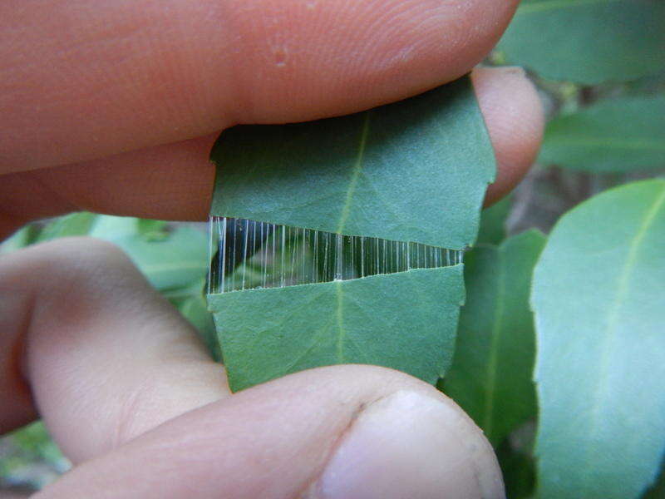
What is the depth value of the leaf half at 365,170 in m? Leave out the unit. 0.096
